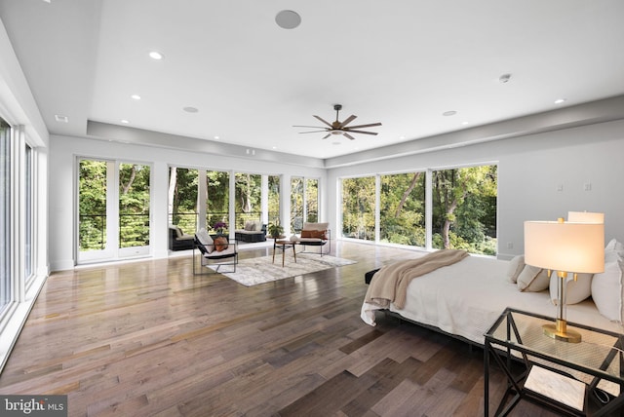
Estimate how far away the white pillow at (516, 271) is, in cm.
263.2
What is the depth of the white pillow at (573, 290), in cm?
202.3
